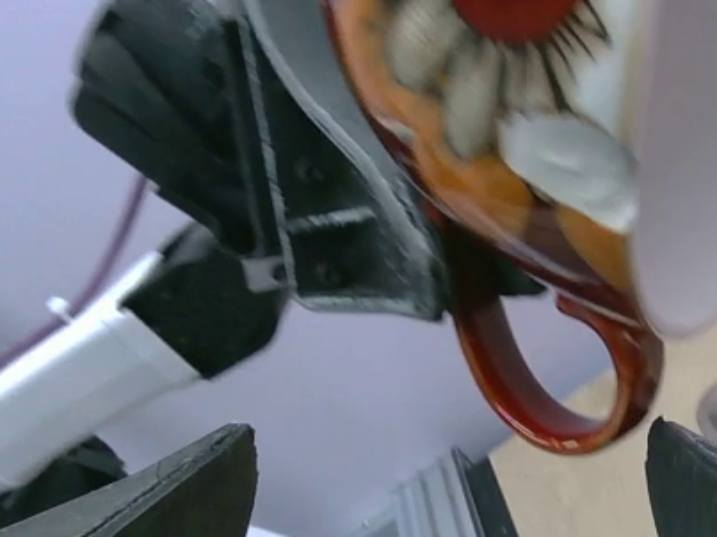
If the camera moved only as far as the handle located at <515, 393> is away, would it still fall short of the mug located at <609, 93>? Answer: no
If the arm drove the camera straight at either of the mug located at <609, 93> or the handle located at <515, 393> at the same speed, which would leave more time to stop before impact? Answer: the handle
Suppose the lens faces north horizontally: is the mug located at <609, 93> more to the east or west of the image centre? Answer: east
